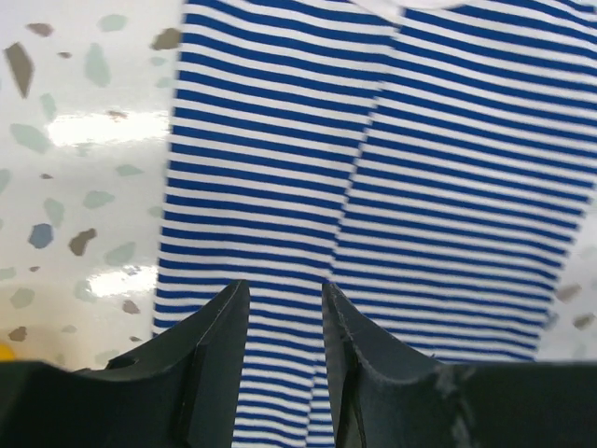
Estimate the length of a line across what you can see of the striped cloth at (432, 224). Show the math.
Real span: about 29.0 cm
Edge pixels: (163, 224), (578, 224)
Span in the image = 578 - 163 = 415 px
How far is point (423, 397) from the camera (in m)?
0.039
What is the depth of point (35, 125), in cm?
19.7
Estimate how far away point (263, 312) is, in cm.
24.0
